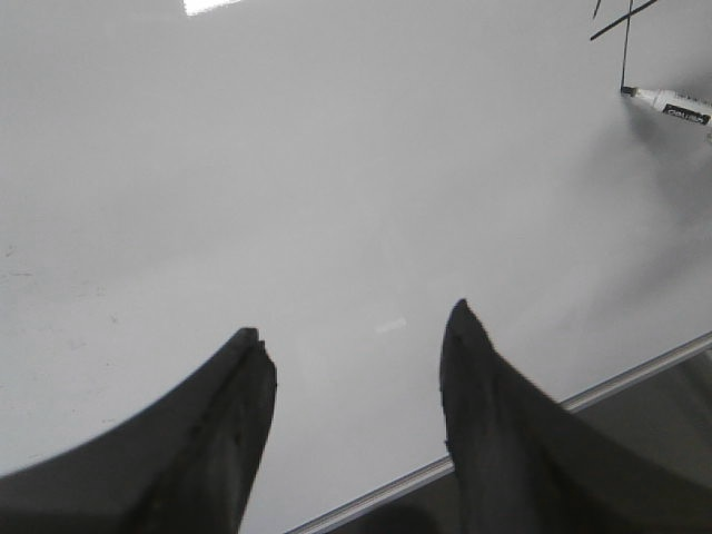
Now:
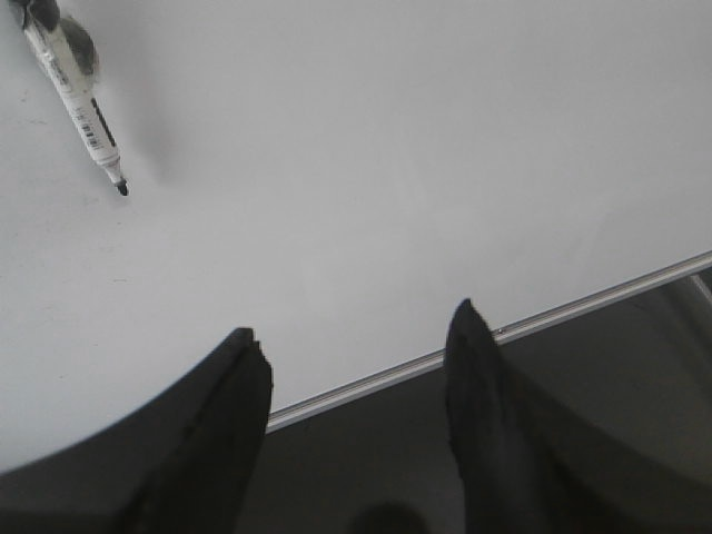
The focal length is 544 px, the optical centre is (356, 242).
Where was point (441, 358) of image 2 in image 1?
[448, 467]
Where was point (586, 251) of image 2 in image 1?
[585, 349]
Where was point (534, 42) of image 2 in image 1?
[515, 164]
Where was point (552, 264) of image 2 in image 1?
[552, 364]
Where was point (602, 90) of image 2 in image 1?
[584, 200]
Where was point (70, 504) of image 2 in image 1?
on the gripper
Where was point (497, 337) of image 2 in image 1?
hidden
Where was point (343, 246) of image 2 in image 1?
[343, 367]
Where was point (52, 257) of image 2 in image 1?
[53, 409]
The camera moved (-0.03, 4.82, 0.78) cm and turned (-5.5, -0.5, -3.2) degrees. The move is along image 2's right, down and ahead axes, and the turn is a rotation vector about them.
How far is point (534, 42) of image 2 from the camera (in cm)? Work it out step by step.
Same point in image 1: (515, 164)
Lens distortion: small
With the camera's turn undone = (515, 164) rotated by (5.5, 0.5, 3.2) degrees = (529, 119)
Disparity in y = 119 − 42 = 77 px
Pixels from centre = 119 − 242 = -123 px
Depth = (focal length × move down − pixels from centre × move ahead) / disparity = (544 × 4.82 − (-123) × 0.78) / 77 = (2622.08 − (-95.94)) / 77 = 2718.02 / 77 = 35.3 cm
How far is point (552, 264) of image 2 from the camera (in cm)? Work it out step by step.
Same point in image 1: (552, 364)
Lens distortion: small
With the camera's turn undone = (552, 364) rotated by (5.5, 0.5, 3.2) degrees = (548, 321)
Disparity in y = 321 − 264 = 57 px
Pixels from centre = 321 − 242 = 79 px
Depth = (focal length × move down − pixels from centre × move ahead) / disparity = (544 × 4.82 − 79 × 0.78) / 57 = (2622.08 − 61.62) / 57 = 2560.46 / 57 = 44.9 cm
